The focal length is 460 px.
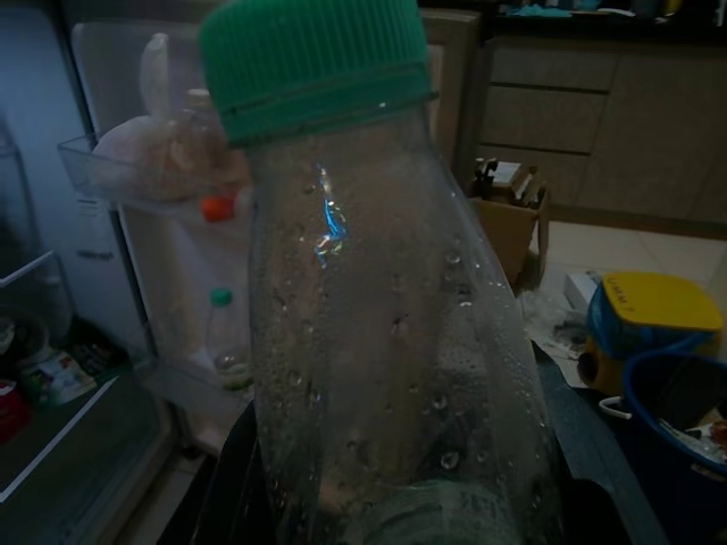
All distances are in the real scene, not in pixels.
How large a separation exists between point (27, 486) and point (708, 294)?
139.0 cm

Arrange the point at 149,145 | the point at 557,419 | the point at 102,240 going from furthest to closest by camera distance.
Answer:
the point at 102,240 > the point at 149,145 > the point at 557,419

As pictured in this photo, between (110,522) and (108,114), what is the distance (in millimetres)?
642

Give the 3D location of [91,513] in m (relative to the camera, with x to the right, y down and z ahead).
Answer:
(-0.436, 0.393, 0.731)

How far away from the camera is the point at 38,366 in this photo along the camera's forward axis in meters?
0.777

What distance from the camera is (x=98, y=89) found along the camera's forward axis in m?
0.541

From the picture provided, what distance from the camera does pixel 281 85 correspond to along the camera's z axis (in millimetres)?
63

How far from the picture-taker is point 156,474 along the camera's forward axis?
0.857 m

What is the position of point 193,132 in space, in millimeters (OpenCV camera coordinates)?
(-172, -136, 462)

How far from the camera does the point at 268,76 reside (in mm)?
63

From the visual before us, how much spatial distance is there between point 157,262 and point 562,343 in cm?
110.4

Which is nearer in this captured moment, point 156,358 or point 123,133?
point 123,133

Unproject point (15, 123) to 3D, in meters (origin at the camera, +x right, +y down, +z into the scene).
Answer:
(-0.476, -0.196, 0.625)

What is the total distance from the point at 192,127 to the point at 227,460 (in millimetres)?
450

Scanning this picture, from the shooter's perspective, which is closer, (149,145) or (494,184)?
(149,145)

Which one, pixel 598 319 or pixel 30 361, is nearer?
pixel 30 361

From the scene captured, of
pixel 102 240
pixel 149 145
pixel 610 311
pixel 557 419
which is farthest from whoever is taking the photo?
pixel 610 311

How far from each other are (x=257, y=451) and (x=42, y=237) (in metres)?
0.824

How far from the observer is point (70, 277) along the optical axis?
2.484 feet

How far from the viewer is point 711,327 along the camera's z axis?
38.91 inches

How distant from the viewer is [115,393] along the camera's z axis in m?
0.783

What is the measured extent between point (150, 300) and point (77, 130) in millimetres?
250

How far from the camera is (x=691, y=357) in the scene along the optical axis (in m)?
0.933
